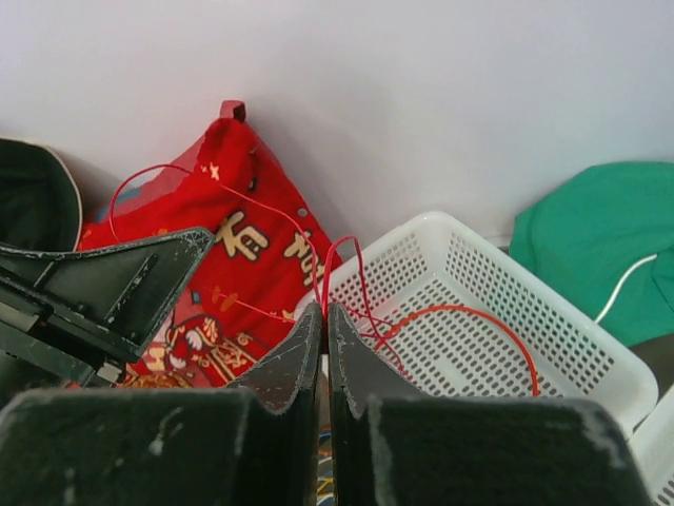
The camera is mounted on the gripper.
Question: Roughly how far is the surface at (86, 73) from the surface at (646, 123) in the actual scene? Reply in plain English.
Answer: Approximately 67.9 centimetres.

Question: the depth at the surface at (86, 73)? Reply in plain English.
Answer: Estimated at 49.8 centimetres.

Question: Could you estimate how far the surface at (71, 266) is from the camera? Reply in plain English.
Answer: About 21.2 centimetres.

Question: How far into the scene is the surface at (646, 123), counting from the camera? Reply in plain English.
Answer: 48.9 centimetres or so.

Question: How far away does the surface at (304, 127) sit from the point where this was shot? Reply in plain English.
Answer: Looks like 53.6 centimetres.

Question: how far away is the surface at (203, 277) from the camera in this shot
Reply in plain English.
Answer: Somewhere near 52.8 centimetres.

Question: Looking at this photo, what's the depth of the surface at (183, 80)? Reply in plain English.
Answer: Close to 49.6 centimetres.

